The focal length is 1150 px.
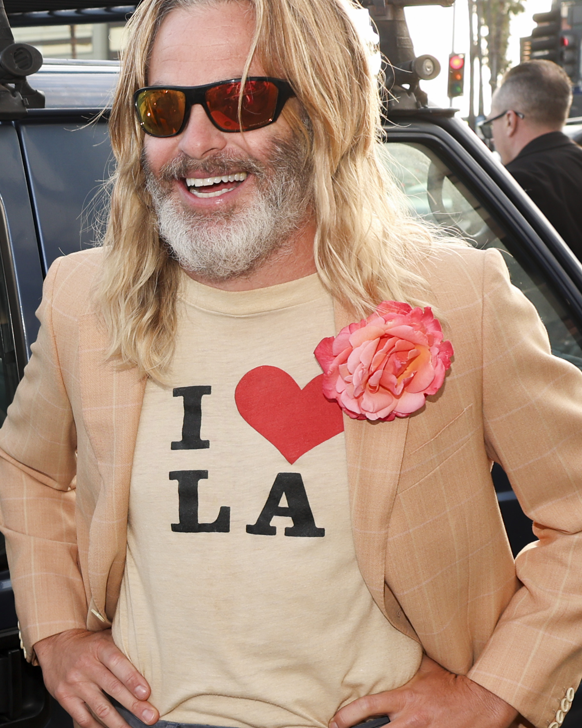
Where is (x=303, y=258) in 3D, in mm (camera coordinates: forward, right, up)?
(1645, 18, 148)

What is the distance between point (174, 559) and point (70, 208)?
0.71 m

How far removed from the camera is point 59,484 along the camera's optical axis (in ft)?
5.87

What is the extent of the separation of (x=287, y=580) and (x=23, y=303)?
2.30 feet

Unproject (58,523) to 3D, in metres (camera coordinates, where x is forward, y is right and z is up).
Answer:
(1.76, -0.36, -0.25)

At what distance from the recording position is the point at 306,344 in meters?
1.57

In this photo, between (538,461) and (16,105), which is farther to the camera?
(16,105)

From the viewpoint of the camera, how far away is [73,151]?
1.98 meters

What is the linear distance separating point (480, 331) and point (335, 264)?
0.70 ft

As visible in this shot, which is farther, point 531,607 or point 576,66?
point 576,66

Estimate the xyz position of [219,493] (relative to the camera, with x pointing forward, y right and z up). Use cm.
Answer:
(152, -9, -17)

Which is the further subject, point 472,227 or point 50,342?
point 472,227

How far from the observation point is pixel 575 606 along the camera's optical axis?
60.1 inches

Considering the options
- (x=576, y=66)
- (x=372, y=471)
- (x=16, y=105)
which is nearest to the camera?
(x=372, y=471)

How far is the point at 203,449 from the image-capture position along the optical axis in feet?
5.07

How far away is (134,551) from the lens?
162cm

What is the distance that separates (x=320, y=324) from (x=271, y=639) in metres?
0.43

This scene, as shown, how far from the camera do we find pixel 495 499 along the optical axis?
1.61 m

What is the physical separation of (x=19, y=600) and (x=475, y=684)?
0.68 metres

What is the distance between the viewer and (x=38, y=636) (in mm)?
1679

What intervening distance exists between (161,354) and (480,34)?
46.6 m

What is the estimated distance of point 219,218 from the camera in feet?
5.15

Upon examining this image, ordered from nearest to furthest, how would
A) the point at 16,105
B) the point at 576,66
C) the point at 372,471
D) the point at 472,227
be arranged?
the point at 372,471
the point at 16,105
the point at 472,227
the point at 576,66
